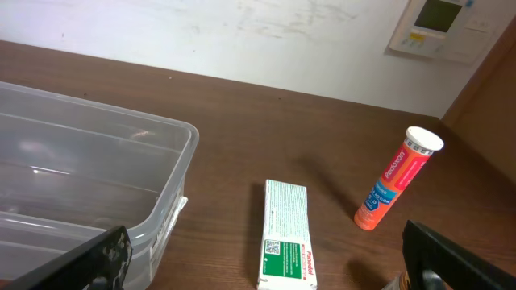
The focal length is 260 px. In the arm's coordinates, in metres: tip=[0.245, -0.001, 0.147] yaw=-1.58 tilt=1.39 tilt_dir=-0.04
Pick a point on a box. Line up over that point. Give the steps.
Box: at (287, 234)
Spot straight below the gripper: below the image
Error right in the image ≈ 0.057 m
Error up in the image ≈ 0.102 m
Image right, in the arm's axes = (cos(yaw), sin(yaw)) = (cos(-1.58), sin(-1.58)) = (-0.009, -1.000)
Image up, in the arm's axes = (-sin(yaw), cos(yaw)) = (1.000, -0.009)
Move = error right × image right + error up × image up = 0.057 × (-0.009, -1.000) + 0.102 × (1.000, -0.009) = (0.101, -0.058) m
Goal = tip + move = (0.245, -0.001) + (0.101, -0.058) = (0.346, -0.059) m
Distance to move = √(0.101² + (-0.058)²) = 0.116 m
Already lined up (within 0.02 m)? 0.116 ≥ 0.02, so no
